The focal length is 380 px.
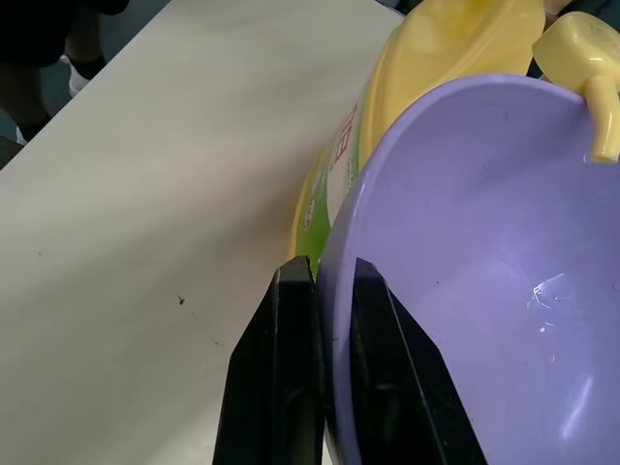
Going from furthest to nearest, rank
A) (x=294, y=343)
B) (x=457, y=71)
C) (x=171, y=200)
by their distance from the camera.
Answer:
(x=171, y=200)
(x=457, y=71)
(x=294, y=343)

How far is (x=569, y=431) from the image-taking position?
0.137 m

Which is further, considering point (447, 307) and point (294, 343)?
point (447, 307)

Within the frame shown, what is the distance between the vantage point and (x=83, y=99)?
1.077ft

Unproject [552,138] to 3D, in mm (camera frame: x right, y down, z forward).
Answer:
(79, -30, 120)

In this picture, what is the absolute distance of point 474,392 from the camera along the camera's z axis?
131mm

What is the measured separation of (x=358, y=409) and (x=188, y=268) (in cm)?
25.1

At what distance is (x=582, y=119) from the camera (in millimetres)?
114

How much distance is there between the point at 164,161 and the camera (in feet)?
1.074

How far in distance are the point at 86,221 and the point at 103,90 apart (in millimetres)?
131

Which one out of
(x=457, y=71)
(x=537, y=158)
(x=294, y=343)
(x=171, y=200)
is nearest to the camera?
(x=294, y=343)

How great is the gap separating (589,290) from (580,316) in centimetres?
1.0

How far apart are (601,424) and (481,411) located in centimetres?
4.8

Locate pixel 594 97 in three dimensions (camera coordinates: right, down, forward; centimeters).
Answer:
(8.9, -4.1, 11.6)

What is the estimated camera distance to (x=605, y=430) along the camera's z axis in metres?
0.138

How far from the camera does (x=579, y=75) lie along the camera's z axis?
0.119m

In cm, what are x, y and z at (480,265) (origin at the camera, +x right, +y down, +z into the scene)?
(6.4, 1.2, 14.0)

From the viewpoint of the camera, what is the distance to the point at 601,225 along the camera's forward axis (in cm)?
13.6

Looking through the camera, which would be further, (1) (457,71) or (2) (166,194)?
(2) (166,194)

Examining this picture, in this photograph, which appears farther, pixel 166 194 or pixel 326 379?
pixel 166 194

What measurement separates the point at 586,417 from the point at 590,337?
0.094ft

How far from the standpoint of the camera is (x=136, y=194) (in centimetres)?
30.6
